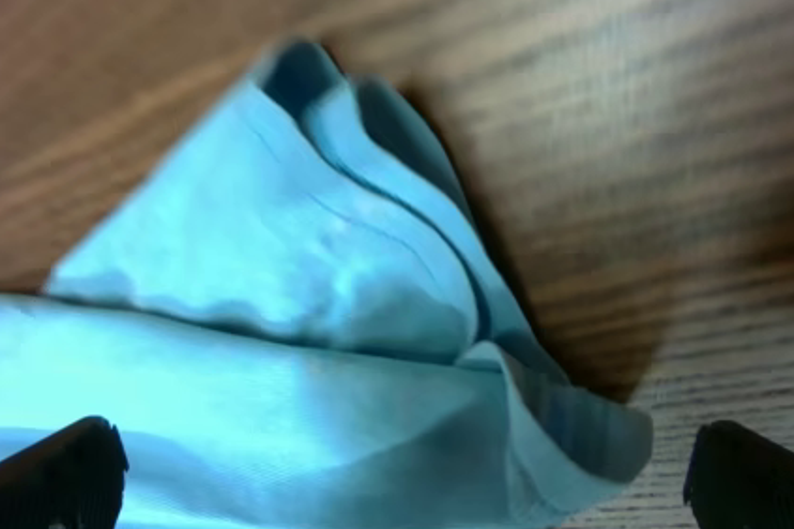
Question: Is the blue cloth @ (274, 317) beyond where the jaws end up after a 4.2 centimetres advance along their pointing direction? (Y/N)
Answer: Y.

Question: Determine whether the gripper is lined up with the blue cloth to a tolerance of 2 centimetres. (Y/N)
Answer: N.

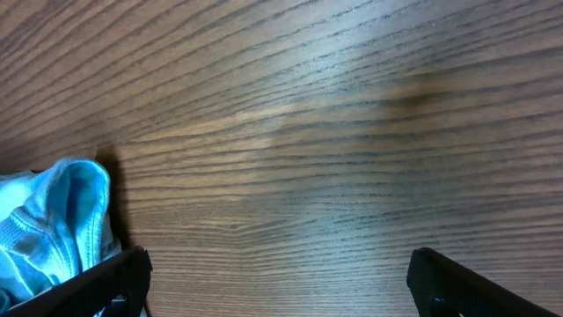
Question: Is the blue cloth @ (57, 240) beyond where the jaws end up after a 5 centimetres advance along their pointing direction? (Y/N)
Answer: Y.

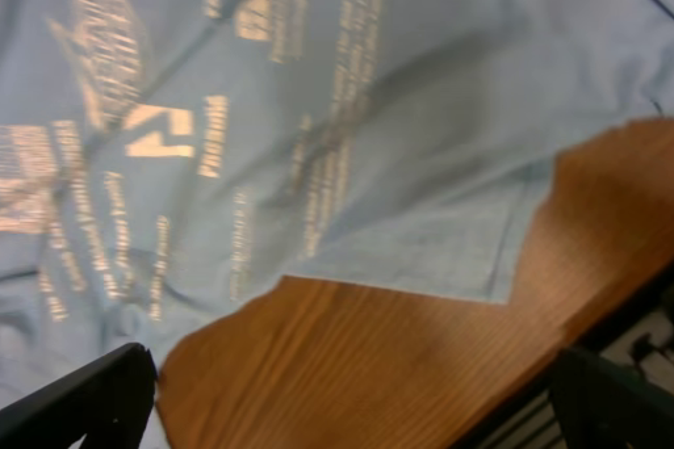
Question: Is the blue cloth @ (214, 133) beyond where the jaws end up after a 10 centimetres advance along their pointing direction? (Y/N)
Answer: Y.

